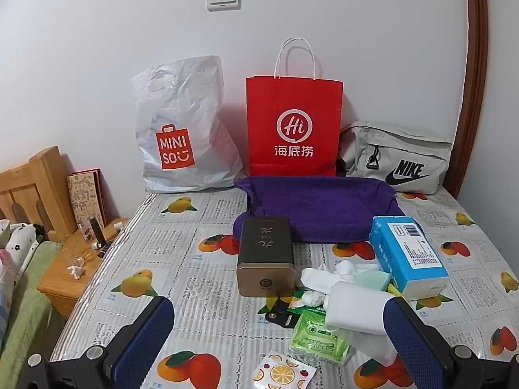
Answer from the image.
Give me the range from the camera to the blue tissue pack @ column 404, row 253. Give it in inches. The blue tissue pack @ column 404, row 253 lies at roughly 14.2 inches from the camera.
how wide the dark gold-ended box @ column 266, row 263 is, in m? The width of the dark gold-ended box @ column 266, row 263 is 0.076 metres.
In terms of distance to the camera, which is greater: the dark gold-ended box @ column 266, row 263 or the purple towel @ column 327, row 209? As for the dark gold-ended box @ column 266, row 263 and the purple towel @ column 327, row 209, the farther away is the purple towel.
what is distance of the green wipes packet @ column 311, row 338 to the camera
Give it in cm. The distance from the camera to the green wipes packet @ column 311, row 338 is 28.3 centimetres.
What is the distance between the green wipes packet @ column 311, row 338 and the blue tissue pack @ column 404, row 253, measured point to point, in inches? From the green wipes packet @ column 311, row 338 to the blue tissue pack @ column 404, row 253 it is 7.8 inches.
